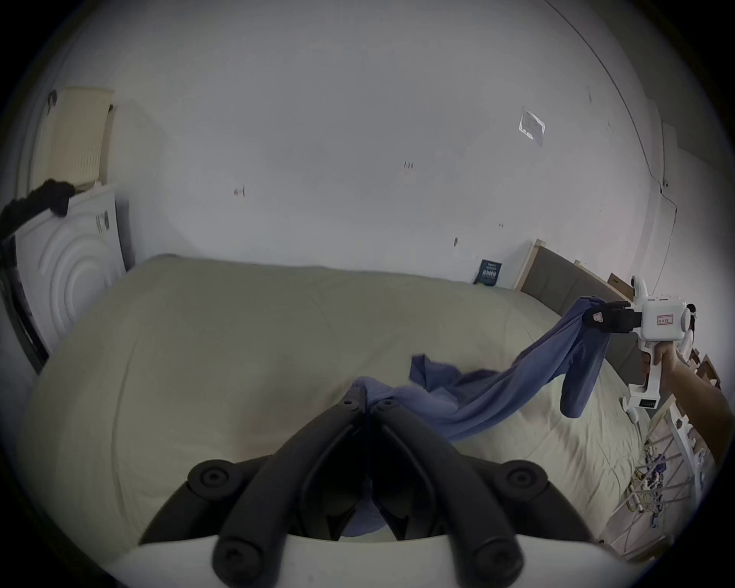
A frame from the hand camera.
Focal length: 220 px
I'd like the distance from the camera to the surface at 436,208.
approx. 34.8 inches
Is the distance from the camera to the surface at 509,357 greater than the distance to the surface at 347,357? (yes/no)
yes
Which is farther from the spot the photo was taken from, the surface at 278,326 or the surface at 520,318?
the surface at 520,318
